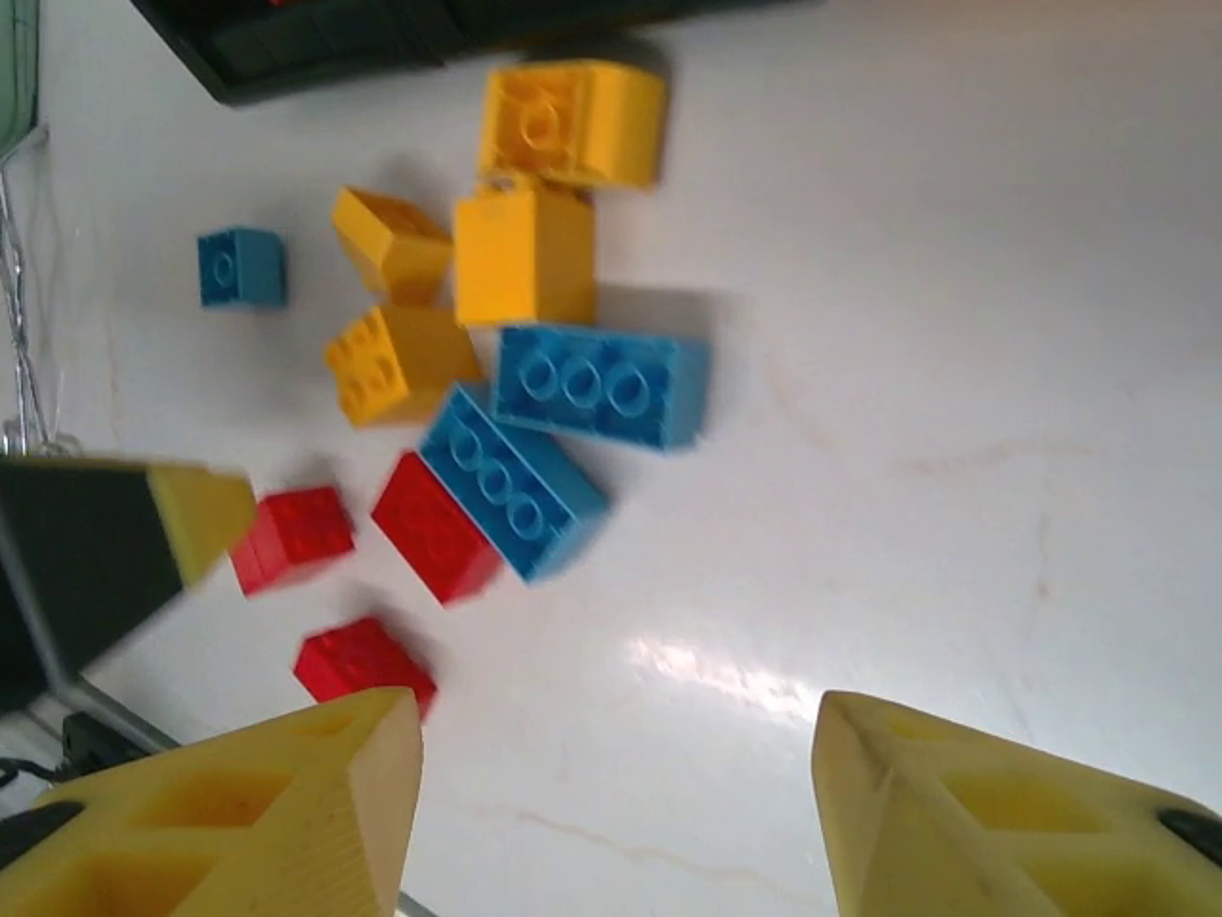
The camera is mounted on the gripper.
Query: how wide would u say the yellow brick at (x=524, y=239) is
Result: 4.2 centimetres
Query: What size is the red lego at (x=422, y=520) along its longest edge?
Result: 5.0 centimetres
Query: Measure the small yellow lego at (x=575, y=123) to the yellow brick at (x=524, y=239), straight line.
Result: 3.6 centimetres
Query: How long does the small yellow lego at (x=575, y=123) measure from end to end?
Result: 5.6 centimetres
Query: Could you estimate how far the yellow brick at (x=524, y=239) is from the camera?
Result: 21.7 centimetres
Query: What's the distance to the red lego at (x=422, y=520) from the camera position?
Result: 26.4 centimetres
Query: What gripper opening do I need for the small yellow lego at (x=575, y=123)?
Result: 3.4 centimetres
